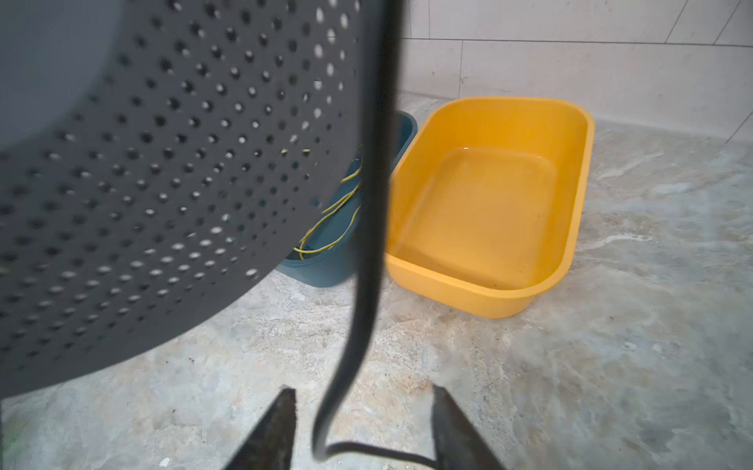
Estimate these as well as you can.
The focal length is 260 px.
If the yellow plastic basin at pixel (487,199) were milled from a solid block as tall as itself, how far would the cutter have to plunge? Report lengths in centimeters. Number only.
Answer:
6.3
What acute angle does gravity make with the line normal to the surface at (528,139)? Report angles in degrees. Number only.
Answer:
79
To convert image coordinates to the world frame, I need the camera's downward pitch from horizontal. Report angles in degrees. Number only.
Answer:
49
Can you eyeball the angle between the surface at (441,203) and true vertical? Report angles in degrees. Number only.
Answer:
90
